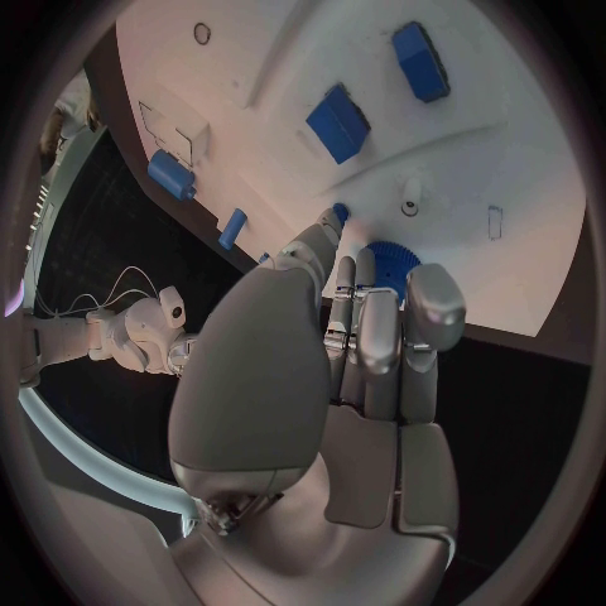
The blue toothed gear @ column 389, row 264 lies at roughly 12.5 centimetres from the camera.
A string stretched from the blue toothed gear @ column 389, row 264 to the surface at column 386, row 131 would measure 8.0 centimetres.
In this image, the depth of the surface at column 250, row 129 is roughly 9.3 centimetres.
